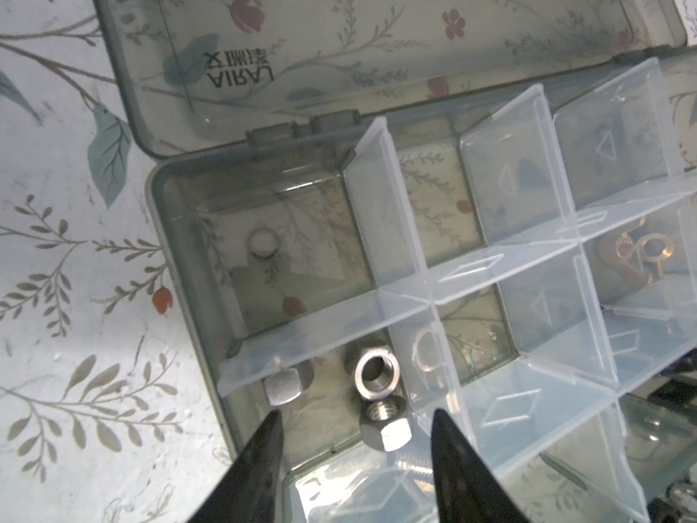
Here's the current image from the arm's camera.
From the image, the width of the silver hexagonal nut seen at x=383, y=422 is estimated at 0.9 inches.
